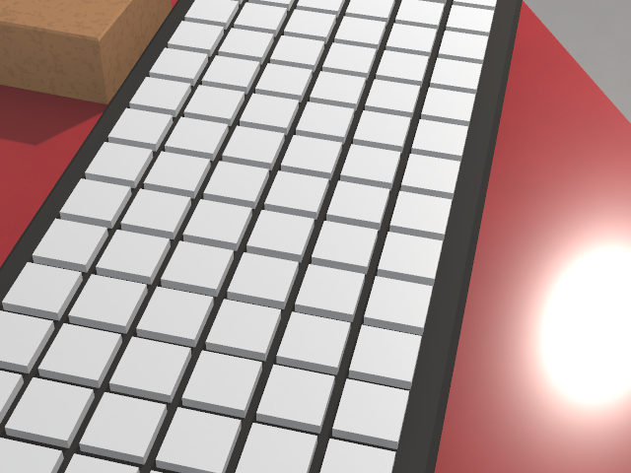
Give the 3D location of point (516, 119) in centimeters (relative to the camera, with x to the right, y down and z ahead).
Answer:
(7.2, -4.2, 38.1)

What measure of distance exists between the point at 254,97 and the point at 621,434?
16.1 centimetres

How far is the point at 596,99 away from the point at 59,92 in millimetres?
196

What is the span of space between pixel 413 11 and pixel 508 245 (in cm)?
11.4

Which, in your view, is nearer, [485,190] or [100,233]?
[100,233]

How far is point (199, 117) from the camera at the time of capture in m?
0.349

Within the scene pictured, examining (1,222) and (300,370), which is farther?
(1,222)

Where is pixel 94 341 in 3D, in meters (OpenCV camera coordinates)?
(-0.057, 0.027, 0.274)

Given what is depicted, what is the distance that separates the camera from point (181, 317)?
0.281 meters

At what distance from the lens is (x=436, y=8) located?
40.1 cm

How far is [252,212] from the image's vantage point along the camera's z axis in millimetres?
317

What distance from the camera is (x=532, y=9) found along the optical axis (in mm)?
2053

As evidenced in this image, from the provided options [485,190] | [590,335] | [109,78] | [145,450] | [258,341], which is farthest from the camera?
[109,78]

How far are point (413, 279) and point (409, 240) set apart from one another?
0.014 m

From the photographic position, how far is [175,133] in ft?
1.116

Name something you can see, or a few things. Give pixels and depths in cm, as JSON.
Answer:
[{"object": "keyboard", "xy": [260, 245], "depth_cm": 30.2}]

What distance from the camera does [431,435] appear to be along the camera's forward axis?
258 millimetres

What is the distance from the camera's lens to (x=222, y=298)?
0.290m
